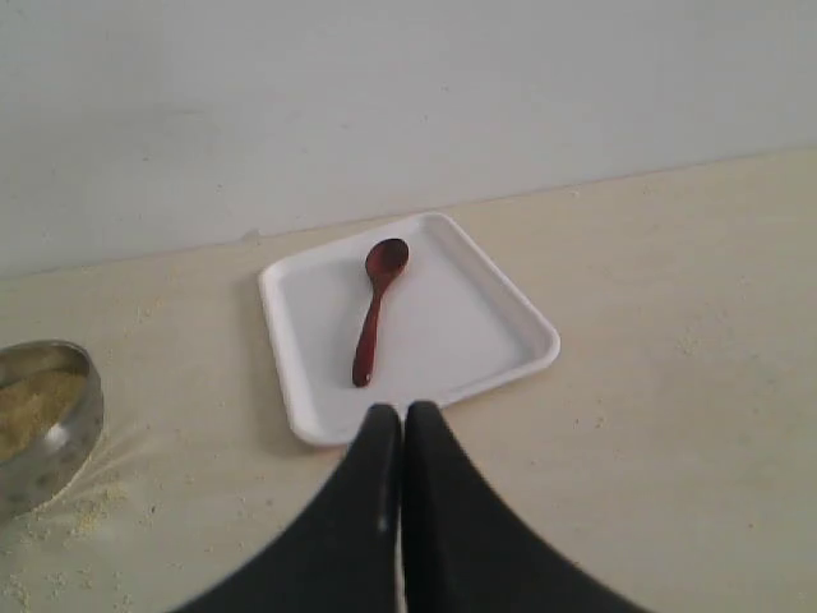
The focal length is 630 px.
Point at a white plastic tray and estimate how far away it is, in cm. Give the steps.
Position in the image: (461, 335)
Edges: (277, 364), (507, 279)
Size in pixels = √((507 − 277)² + (364 − 279)²) = 245 px
Real size ≈ 19.7 cm
Distance = focal length × real size / size in pixels = 630 × 19.7 / 245 = 50.7 cm
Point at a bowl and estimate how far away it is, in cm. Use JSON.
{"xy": [44, 466], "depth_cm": 38.0}
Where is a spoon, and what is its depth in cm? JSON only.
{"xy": [387, 258], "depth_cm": 58.4}
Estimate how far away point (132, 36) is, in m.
0.566
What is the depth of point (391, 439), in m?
0.099
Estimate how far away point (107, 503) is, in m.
0.404
